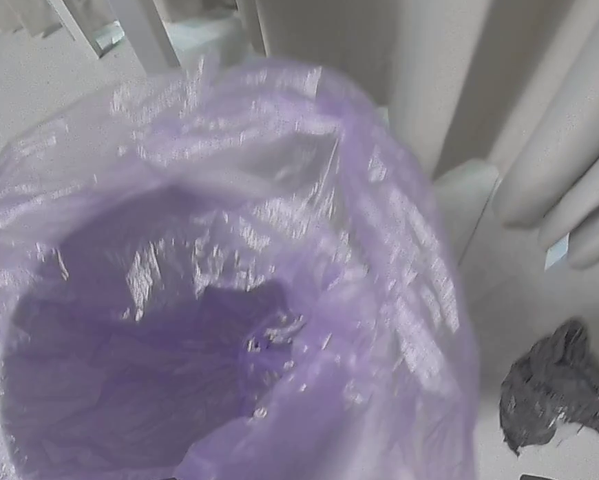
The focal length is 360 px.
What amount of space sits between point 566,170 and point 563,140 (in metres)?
0.035

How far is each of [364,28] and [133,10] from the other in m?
0.245

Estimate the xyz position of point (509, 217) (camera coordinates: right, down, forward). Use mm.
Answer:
(245, -34, 381)

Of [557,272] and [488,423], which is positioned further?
[557,272]

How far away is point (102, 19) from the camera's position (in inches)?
27.09

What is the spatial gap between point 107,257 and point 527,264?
1.452 ft

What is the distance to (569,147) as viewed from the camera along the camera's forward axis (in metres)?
0.262

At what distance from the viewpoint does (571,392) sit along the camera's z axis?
212 mm

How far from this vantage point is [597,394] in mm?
191

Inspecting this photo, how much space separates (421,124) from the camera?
377 millimetres

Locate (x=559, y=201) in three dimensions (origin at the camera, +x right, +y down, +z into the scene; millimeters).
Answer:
(279, -52, 331)

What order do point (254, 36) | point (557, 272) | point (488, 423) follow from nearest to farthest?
point (488, 423) < point (557, 272) < point (254, 36)

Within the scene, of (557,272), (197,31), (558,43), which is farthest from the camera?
(197,31)

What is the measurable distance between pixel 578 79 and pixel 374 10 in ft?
0.738

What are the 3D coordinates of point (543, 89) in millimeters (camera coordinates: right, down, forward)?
(235, -160, 301)

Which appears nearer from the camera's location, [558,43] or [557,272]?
[558,43]

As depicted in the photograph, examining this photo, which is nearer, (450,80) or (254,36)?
(450,80)

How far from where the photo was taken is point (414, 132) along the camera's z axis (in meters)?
0.398

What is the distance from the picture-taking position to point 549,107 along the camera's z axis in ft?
0.918

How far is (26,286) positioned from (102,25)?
75.4 centimetres

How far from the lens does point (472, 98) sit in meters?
0.317

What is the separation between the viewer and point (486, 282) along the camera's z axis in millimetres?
390

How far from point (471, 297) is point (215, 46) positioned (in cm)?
61.5
